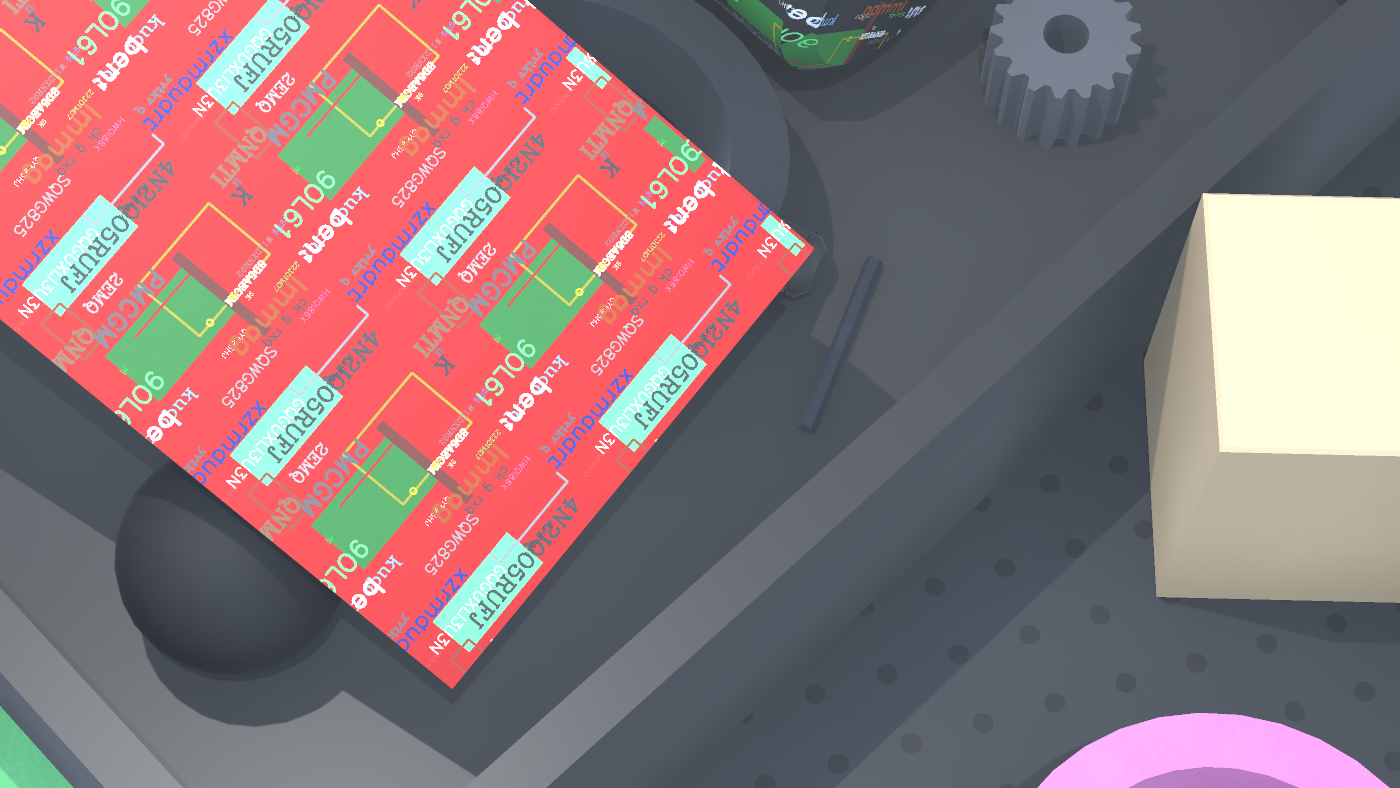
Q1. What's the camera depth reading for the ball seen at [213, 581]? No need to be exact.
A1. roughly 60 cm

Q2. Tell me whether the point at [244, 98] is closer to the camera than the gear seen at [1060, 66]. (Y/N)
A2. Y

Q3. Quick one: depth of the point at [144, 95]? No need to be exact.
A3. roughly 58 cm

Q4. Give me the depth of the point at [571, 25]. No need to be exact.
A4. roughly 67 cm

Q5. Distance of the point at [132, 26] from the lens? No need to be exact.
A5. roughly 58 cm

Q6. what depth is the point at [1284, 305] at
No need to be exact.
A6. roughly 59 cm

